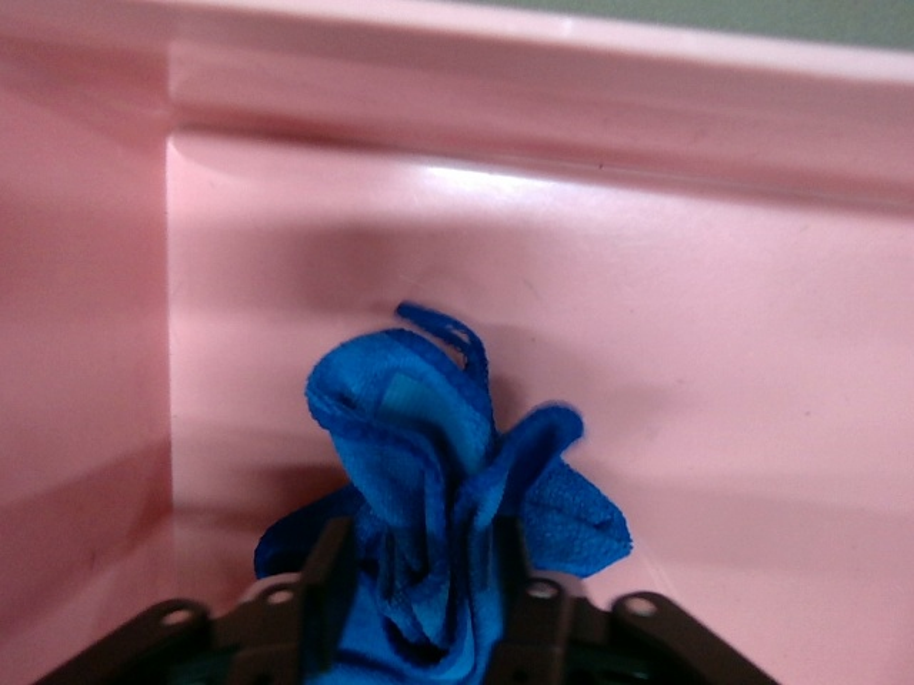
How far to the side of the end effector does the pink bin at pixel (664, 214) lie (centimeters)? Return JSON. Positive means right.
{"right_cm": 7.6}
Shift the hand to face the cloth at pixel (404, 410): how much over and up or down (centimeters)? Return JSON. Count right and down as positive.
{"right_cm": -0.5, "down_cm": -4.1}
